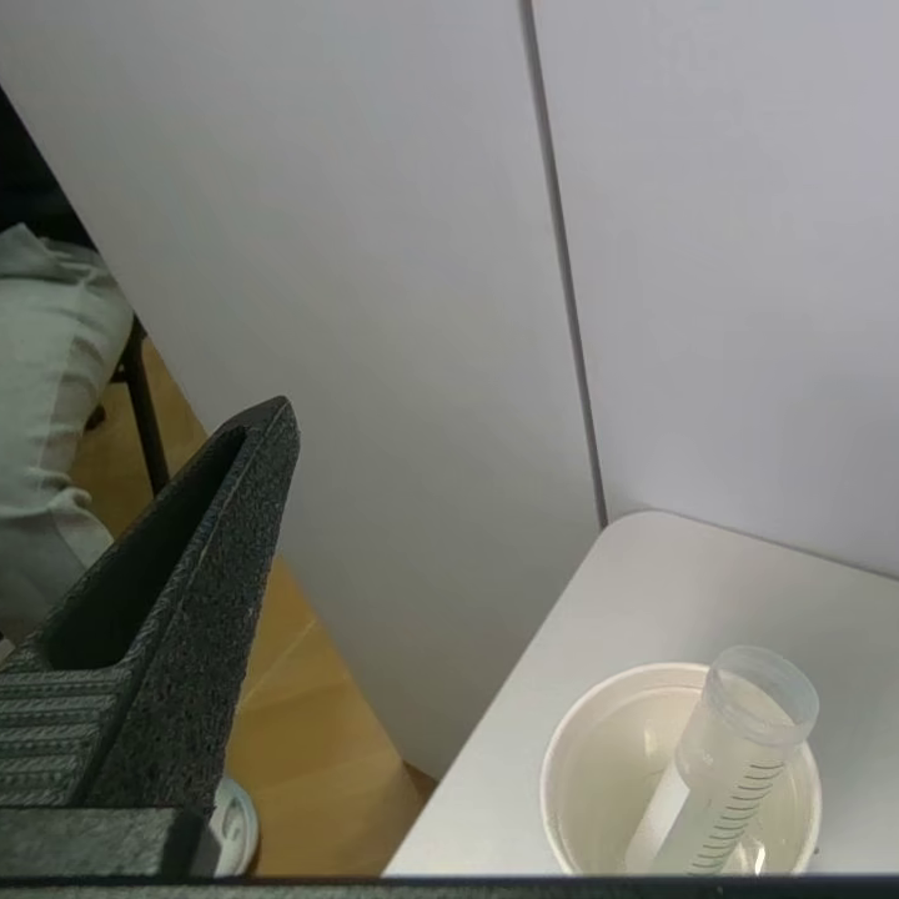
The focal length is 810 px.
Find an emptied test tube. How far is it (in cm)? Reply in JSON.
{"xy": [754, 713], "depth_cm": 25.2}
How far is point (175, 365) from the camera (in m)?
0.679
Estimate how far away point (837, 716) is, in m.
0.348
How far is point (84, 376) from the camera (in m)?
1.113
